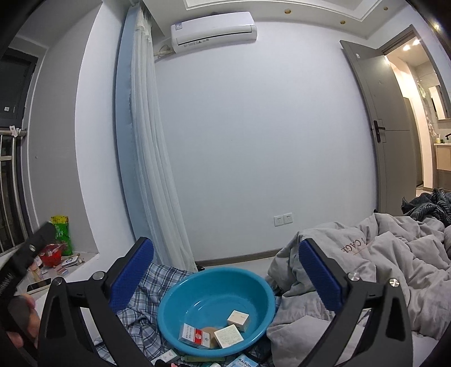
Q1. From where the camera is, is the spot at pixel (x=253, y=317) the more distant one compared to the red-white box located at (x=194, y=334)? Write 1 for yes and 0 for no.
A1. 1

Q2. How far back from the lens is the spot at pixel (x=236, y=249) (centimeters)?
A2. 152.9 cm

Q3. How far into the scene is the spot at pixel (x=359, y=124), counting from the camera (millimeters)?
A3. 1274 mm

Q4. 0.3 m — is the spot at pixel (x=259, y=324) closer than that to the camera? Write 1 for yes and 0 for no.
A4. 0

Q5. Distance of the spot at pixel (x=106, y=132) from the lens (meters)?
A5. 0.798 m

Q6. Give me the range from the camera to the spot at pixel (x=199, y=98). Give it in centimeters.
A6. 135.6 cm

